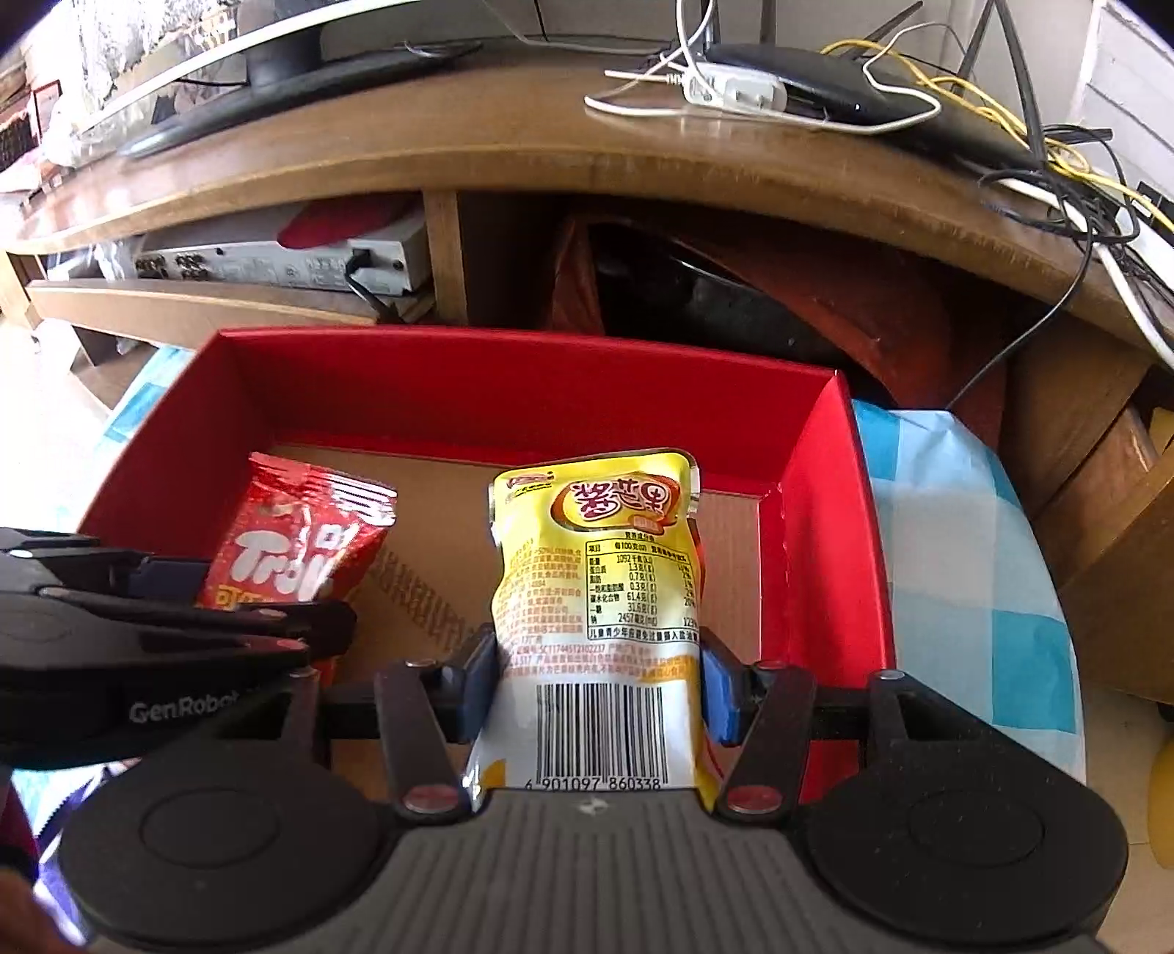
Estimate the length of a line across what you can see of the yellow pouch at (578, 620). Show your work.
True span ~ 4.9 cm
Edges: (492, 620), (698, 620)
Span in the image = 698 - 492 = 206 px
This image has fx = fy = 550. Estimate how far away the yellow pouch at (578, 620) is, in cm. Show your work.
Distance from the camera = focal length * true span / span in the image = 550 * 4.9 / 206 = 13.1 cm
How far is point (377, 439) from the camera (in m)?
0.24
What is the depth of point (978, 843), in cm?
4.0
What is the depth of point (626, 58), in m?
0.36
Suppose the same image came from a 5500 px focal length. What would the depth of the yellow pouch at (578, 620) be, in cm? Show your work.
Distance from the camera = focal length * true span / span in the image = 5500 * 4.9 / 206 = 130.8 cm
